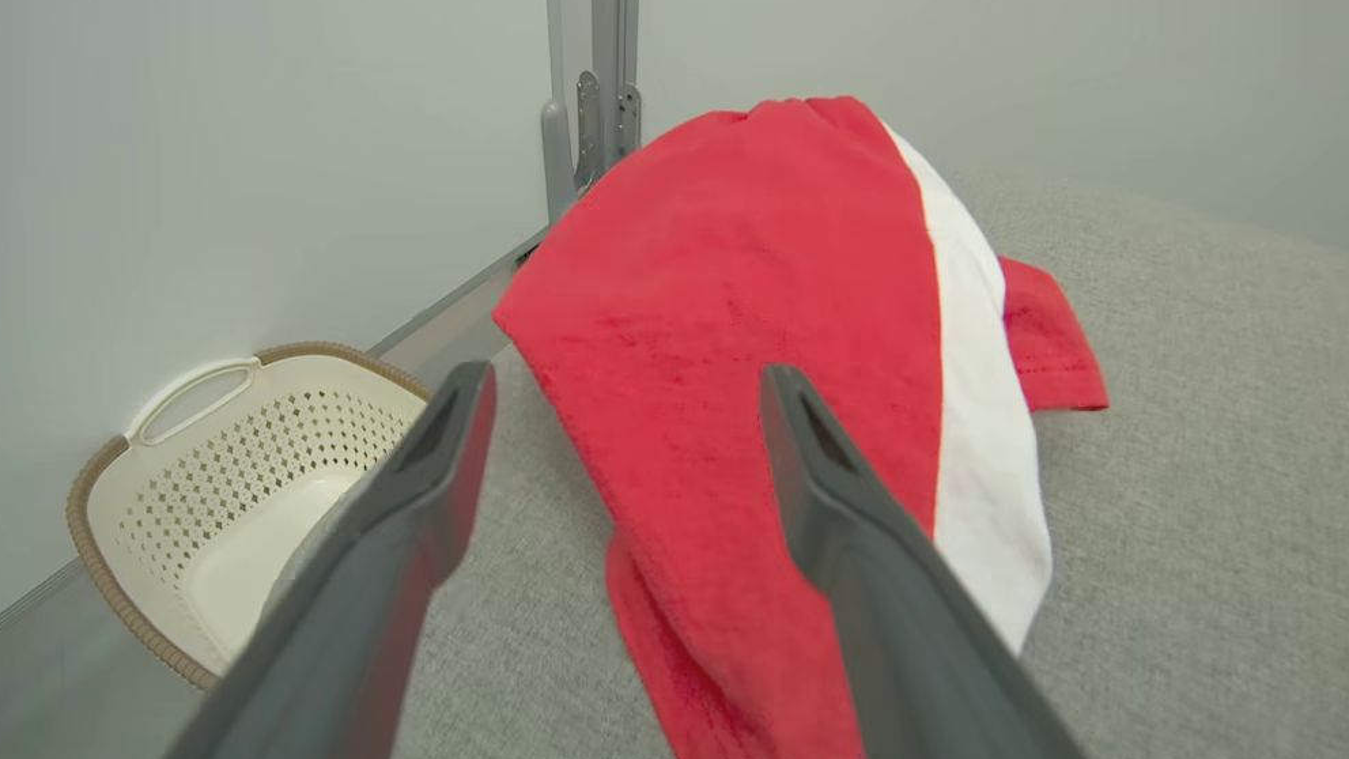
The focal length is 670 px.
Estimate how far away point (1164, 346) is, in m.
0.264
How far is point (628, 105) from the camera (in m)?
0.908
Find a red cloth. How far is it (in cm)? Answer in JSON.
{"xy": [736, 259], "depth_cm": 21.0}
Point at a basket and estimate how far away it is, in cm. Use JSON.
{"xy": [203, 493], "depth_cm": 59.0}
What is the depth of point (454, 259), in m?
0.792
